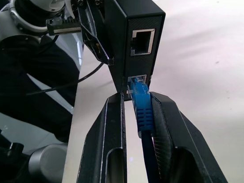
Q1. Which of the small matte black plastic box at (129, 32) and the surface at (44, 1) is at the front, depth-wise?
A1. The small matte black plastic box at (129, 32)

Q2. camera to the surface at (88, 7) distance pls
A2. ~12.1 cm

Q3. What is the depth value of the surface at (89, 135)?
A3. ~6.7 cm

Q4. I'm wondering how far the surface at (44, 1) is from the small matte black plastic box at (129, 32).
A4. ~18.1 cm

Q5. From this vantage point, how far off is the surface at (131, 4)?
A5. ~8.4 cm

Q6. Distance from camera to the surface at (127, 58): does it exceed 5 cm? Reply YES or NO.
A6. YES

